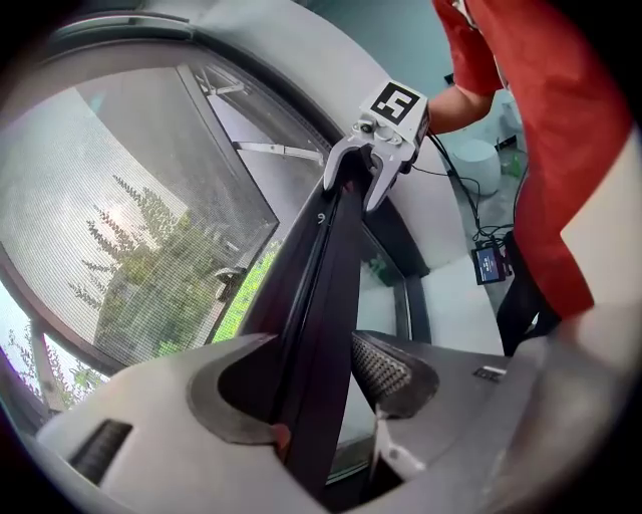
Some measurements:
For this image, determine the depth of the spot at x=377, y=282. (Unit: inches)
32.7 inches.
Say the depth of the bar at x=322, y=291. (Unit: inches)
4.9 inches.
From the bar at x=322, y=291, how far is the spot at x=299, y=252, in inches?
1.5 inches.
